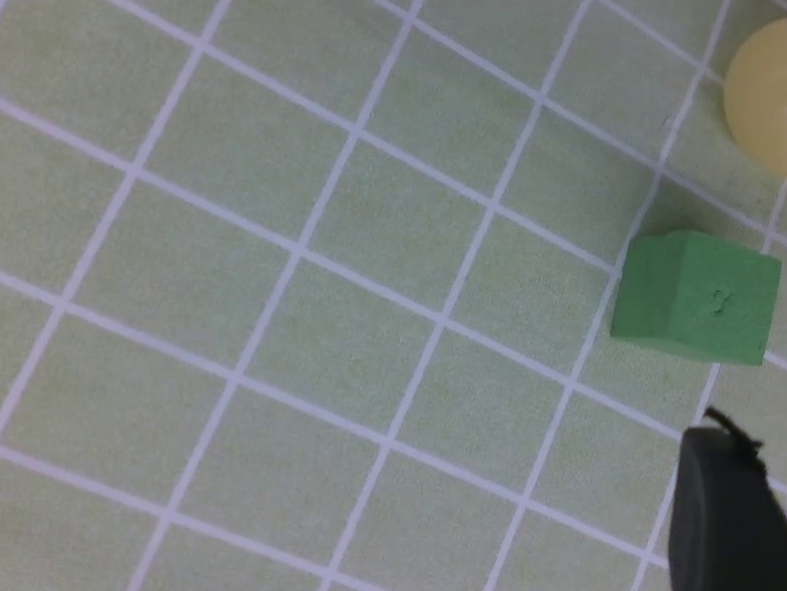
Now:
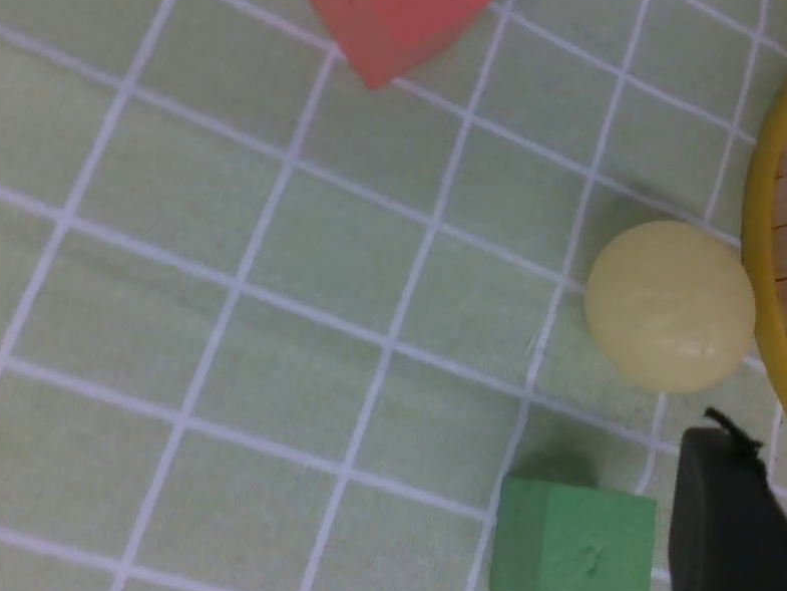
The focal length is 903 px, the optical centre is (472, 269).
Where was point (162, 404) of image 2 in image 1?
[340, 114]
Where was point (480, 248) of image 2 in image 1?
[630, 23]
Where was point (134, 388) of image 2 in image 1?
[316, 94]
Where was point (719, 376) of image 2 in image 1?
out of view
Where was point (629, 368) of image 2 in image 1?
[761, 149]
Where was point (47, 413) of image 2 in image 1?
[240, 102]
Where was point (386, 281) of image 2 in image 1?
[543, 38]
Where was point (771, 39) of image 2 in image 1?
out of view
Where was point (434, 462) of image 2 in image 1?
[571, 212]
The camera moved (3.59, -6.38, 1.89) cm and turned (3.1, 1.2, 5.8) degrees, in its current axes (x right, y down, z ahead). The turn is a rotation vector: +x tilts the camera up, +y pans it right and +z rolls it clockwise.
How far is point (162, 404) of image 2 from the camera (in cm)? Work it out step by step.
Same point in image 1: (340, 114)
Lens distortion: small
Corrected for the turn = (340, 114) rotated by (-3.1, -1.2, -5.8) degrees = (309, 178)
Parallax in y = 178 - 404 = -226 px
Pixels from centre = 178 - 269 = -91 px
Depth = (focal length · move down - pixels from centre · move ahead) / parallax = (903 · (-6.38) - (-91) · 1.89) / (-226) = (-5761.14 - (-171.99)) / (-226) = -5589.15 / (-226) = 24.7 cm
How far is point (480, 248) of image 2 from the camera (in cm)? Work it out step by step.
Same point in image 1: (630, 23)
Lens distortion: small
Corrected for the turn = (630, 23) rotated by (-3.1, -1.2, -5.8) degrees = (586, 62)
Parallax in y = 62 - 248 = -186 px
Pixels from centre = 62 - 269 = -207 px
Depth = (focal length · move down - pixels from centre · move ahead) / parallax = (903 · (-6.38) - (-207) · 1.89) / (-186) = (-5761.14 - (-391.23)) / (-186) = -5369.91 / (-186) = 28.9 cm
